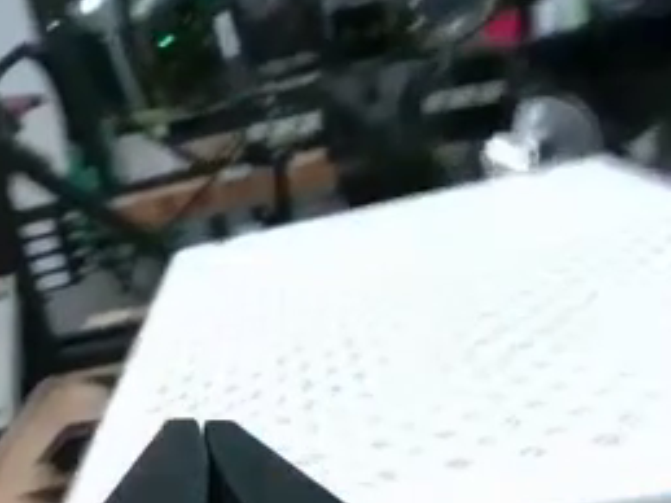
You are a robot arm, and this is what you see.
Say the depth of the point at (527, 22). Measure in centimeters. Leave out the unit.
410.5
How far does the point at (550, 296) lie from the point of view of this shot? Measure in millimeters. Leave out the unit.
298
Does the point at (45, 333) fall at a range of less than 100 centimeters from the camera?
yes
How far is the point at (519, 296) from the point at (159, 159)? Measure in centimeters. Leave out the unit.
170.7
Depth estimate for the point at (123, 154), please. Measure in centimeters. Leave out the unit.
198.6
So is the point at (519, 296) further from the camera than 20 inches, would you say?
no
